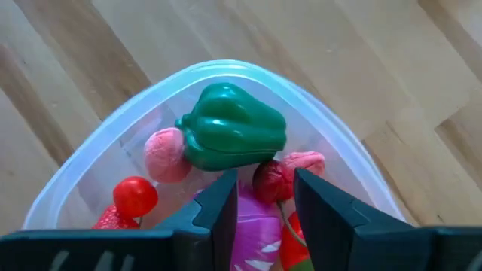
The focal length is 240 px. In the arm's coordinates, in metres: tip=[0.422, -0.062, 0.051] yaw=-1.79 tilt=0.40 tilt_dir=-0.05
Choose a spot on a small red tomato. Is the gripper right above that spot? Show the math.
Small red tomato: pixel (134, 191)
Where the gripper would land: (266, 174)
Gap right in the image ≈ -0.075 m
Gap up in the image ≈ -0.012 m
Image right, in the arm's axes = (cos(yaw), sin(yaw)) = (cos(-1.79), sin(-1.79)) = (-0.217, -0.976)
Image up, in the arm's axes = (-sin(yaw), cos(yaw)) = (0.976, -0.217)
Move = gap right · image right + gap up · image up = -0.075 · (-0.217, -0.976) + (-0.012) · (0.976, -0.217) = (0.005, 0.076) m
New position = tip + move = (0.422, -0.062) + (0.005, 0.076) = (0.427, 0.014) m
Distance to move = √(0.005² + 0.076²) = 0.076 m
Lined up (within 0.02 m)? 0.076 ≥ 0.02, so no
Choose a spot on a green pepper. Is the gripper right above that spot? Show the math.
Green pepper: pixel (233, 128)
Where the gripper would land: (266, 174)
Gap right in the image ≈ -0.016 m
Gap up in the image ≈ 0.023 m
Image right, in the arm's axes = (cos(yaw), sin(yaw)) = (cos(-1.79), sin(-1.79)) = (-0.217, -0.976)
Image up, in the arm's axes = (-sin(yaw), cos(yaw)) = (0.976, -0.217)
Move = gap right · image right + gap up · image up = -0.016 · (-0.217, -0.976) + 0.023 · (0.976, -0.217) = (0.026, 0.011) m
New position = tip + move = (0.422, -0.062) + (0.026, 0.011) = (0.448, -0.051) m
Distance to move = √(0.026² + 0.011²) = 0.028 m
Lined up (within 0.02 m)? 0.028 ≥ 0.02, so no
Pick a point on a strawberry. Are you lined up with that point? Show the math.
Strawberry: pixel (113, 221)
Where the gripper would land: (266, 174)
Gap right in the image ≈ -0.089 m
Gap up in the image ≈ -0.030 m
Image right, in the arm's axes = (cos(yaw), sin(yaw)) = (cos(-1.79), sin(-1.79)) = (-0.217, -0.976)
Image up, in the arm's axes = (-sin(yaw), cos(yaw)) = (0.976, -0.217)
Move = gap right · image right + gap up · image up = -0.089 · (-0.217, -0.976) + (-0.030) · (0.976, -0.217) = (-0.010, 0.093) m
New position = tip + move = (0.422, -0.062) + (-0.010, 0.093) = (0.412, 0.031) m
Distance to move = √((-0.010)² + 0.093²) = 0.094 m
Lined up (within 0.02 m)? 0.094 ≥ 0.02, so no
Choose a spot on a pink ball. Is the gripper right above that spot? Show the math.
Pink ball: pixel (168, 165)
Where the gripper would land: (266, 174)
Gap right in the image ≈ -0.055 m
Gap up in the image ≈ 0.003 m
Image right, in the arm's axes = (cos(yaw), sin(yaw)) = (cos(-1.79), sin(-1.79)) = (-0.217, -0.976)
Image up, in the arm's axes = (-sin(yaw), cos(yaw)) = (0.976, -0.217)
Move = gap right · image right + gap up · image up = -0.055 · (-0.217, -0.976) + 0.003 · (0.976, -0.217) = (0.015, 0.053) m
New position = tip + move = (0.422, -0.062) + (0.015, 0.053) = (0.437, -0.009) m
Distance to move = √(0.015² + 0.053²) = 0.055 m
Lined up (within 0.02 m)? 0.055 ≥ 0.02, so no
